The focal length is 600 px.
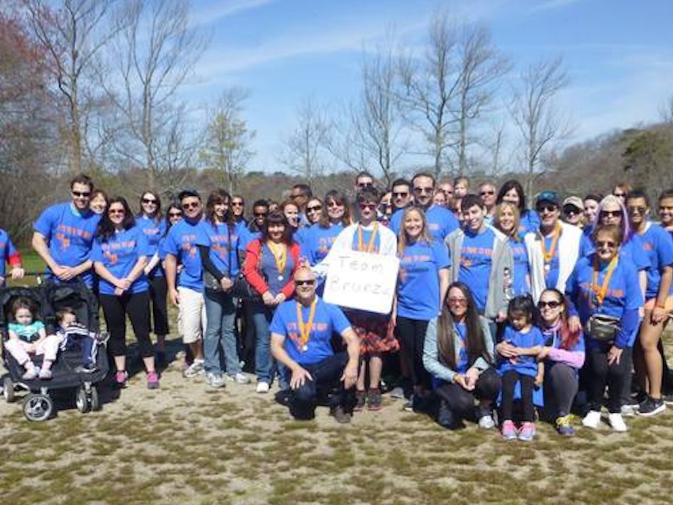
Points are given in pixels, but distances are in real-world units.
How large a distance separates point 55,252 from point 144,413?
2.03m

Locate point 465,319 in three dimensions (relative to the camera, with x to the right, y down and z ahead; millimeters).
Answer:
(1177, 609, 5341)

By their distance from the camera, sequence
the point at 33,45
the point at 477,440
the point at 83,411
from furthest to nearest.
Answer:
the point at 33,45 → the point at 83,411 → the point at 477,440

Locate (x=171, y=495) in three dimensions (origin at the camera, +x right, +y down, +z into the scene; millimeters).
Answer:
(-1150, 1703, 4257)

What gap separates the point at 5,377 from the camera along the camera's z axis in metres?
6.59

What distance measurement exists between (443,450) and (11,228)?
30.4 meters

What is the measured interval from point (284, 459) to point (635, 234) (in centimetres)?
368

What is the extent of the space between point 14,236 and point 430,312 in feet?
97.6

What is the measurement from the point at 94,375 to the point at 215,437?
1.50 m

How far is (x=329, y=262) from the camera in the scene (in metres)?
5.95

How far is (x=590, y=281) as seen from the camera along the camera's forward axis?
5177 millimetres

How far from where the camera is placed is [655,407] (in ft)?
18.1

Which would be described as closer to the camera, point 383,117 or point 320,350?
point 320,350

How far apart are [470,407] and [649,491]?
1.57 meters

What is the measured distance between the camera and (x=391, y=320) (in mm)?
5892

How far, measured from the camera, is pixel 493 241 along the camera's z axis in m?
5.48

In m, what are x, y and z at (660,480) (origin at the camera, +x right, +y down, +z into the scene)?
(2.35, 1.65, 4.19)

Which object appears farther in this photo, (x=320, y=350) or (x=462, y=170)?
(x=462, y=170)

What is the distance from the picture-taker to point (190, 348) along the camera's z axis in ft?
24.3

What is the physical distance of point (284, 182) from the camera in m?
45.2

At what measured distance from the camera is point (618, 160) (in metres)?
63.6

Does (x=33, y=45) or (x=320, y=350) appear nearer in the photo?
(x=320, y=350)

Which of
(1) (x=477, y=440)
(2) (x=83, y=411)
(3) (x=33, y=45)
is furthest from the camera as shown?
(3) (x=33, y=45)
